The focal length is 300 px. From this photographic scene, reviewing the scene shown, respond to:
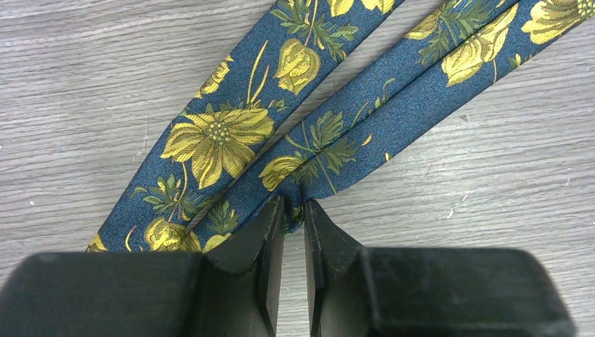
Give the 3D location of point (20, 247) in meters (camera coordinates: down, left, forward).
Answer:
(0.041, 0.148, 0.160)

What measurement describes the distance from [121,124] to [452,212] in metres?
0.169

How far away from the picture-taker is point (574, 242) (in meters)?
0.159

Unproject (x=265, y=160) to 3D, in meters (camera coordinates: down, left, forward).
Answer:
(-0.005, 0.015, 0.144)

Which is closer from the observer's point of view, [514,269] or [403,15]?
[514,269]

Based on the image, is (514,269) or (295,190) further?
(295,190)

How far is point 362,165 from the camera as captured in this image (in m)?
0.143

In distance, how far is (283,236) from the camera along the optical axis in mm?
148

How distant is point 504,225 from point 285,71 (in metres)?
0.136

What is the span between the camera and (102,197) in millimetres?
152

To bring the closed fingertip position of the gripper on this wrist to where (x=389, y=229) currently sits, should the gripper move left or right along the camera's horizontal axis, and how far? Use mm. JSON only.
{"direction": "right", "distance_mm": 50}

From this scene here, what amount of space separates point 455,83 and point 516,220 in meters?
0.081

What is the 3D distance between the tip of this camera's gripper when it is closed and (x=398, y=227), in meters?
0.057

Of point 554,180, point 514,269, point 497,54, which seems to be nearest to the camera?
point 514,269

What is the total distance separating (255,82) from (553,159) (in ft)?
0.487

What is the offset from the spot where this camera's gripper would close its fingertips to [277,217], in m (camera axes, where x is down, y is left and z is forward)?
(0.001, 0.005, -0.030)

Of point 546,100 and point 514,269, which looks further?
point 546,100

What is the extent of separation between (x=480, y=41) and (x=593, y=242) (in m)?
0.126

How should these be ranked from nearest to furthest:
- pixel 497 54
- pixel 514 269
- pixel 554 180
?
pixel 514 269, pixel 497 54, pixel 554 180

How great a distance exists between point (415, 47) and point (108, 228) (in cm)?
16.7

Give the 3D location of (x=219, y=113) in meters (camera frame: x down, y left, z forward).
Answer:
(-0.026, 0.035, 0.136)

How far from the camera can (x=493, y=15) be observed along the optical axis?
12.6 cm

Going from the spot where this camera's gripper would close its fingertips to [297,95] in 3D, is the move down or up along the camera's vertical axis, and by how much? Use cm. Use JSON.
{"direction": "up", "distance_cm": 5.1}

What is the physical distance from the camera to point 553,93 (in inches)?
5.44

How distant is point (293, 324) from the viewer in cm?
17.4

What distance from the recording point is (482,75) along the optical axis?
13.1 centimetres

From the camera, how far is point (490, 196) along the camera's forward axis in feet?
0.500
